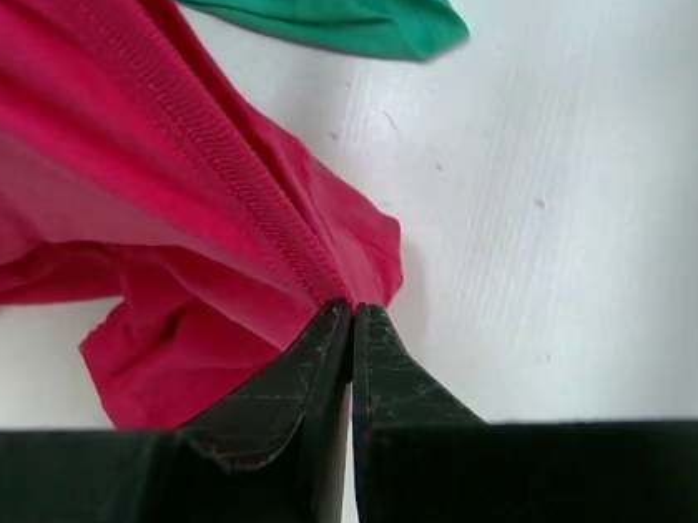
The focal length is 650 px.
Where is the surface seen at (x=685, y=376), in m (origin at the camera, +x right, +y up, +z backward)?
(0.180, -0.061, -0.339)

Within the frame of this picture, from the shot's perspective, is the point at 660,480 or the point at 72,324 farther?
the point at 72,324

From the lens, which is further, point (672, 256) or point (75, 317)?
point (75, 317)

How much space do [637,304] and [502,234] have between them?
3.21 inches

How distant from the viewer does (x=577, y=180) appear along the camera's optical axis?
357 millimetres

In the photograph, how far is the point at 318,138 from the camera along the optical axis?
37.8 cm

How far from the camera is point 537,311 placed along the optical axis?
35.3cm

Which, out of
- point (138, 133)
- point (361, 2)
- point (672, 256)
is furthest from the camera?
point (361, 2)

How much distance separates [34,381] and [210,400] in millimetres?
116

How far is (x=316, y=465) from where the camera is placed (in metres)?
0.085

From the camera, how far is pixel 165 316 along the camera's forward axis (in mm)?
338

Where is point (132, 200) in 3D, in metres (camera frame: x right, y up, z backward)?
(-0.056, 0.016, -0.169)

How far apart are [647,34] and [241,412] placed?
14.36 inches

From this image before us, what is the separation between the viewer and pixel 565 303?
35.1cm

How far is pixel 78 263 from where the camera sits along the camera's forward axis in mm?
365

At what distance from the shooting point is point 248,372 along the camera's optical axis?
344 millimetres

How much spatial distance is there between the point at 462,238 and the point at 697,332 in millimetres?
135

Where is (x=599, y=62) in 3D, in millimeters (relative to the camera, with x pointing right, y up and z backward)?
(143, 114, -363)

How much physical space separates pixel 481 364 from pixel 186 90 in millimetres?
267

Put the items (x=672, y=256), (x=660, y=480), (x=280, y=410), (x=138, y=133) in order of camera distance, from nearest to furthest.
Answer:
(x=660, y=480) → (x=280, y=410) → (x=138, y=133) → (x=672, y=256)

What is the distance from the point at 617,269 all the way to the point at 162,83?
0.292 metres

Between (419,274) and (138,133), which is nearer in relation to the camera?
(138,133)

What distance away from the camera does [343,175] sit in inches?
14.73
